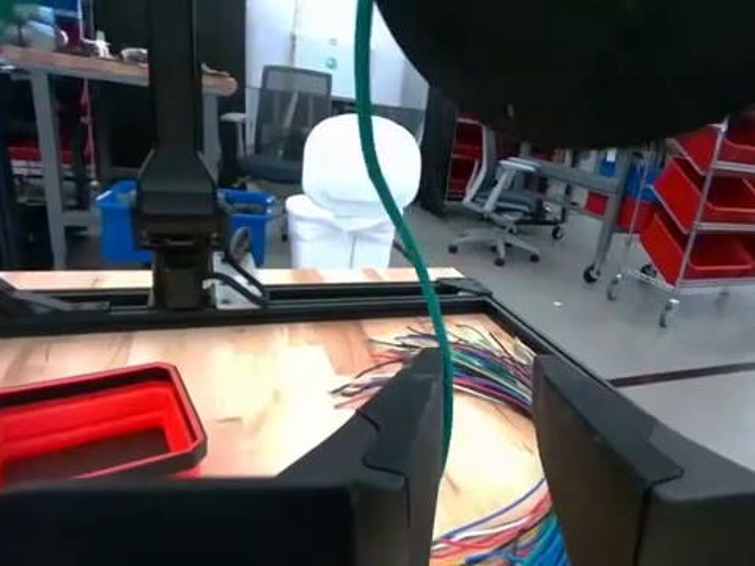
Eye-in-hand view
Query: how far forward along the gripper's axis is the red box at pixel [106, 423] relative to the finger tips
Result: About 7.8 in.
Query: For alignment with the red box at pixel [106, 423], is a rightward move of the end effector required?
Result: No
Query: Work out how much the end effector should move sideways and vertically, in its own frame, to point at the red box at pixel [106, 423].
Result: Left 9.7 in, then down 6.2 in.
